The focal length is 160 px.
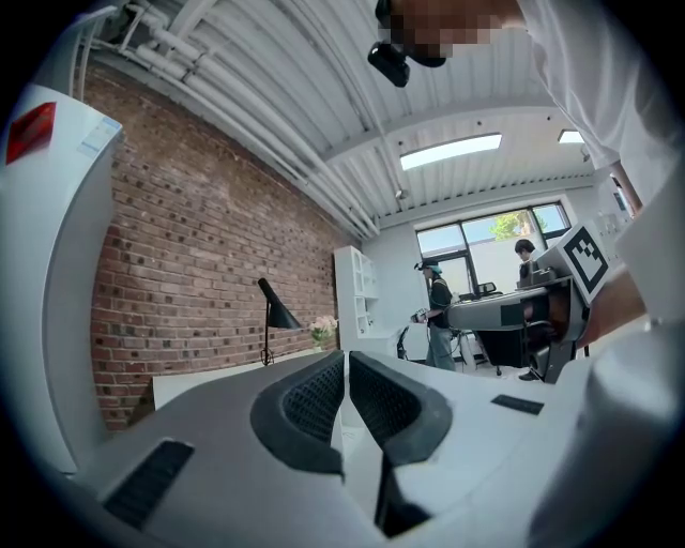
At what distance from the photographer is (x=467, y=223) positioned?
9.137 ft

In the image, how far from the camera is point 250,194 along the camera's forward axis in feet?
3.893

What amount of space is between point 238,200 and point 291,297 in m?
0.935

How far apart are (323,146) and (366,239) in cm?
199.4

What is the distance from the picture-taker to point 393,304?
2809mm

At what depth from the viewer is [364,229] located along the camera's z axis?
113.29 inches

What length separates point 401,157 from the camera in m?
1.439

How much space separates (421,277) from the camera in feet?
8.898

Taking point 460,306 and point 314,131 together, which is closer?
point 460,306

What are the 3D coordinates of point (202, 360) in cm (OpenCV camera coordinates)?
(-81.4, 50.7, 68.3)

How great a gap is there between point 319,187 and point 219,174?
1.214 m

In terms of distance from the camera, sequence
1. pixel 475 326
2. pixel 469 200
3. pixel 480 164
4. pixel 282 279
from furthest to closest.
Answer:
1. pixel 469 200
2. pixel 480 164
3. pixel 282 279
4. pixel 475 326

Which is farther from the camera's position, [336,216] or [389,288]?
[389,288]

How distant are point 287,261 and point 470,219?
11.447ft

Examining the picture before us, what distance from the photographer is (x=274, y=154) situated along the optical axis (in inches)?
49.27

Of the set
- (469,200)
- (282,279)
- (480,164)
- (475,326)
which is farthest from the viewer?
(469,200)

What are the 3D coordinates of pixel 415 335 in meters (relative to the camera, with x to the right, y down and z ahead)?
(1.219, 1.084, 2.529)

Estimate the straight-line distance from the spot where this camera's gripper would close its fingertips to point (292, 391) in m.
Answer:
0.062

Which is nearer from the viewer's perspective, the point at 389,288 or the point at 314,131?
the point at 314,131

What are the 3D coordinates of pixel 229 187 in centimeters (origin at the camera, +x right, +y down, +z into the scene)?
(-88.1, -65.0, 100.4)

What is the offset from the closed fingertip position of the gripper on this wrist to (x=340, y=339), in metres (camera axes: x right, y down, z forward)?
(-0.051, 0.765, 1.756)

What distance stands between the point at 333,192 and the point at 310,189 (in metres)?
0.293

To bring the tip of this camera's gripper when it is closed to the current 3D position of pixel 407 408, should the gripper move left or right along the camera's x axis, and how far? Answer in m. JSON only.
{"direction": "right", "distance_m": 0.017}

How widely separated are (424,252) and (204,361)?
3506 mm

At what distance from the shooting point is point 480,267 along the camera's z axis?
2.562 m

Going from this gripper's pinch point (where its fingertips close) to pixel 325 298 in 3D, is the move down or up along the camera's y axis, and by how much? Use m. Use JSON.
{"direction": "down", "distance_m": 0.256}

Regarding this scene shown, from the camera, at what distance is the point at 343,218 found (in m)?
2.506
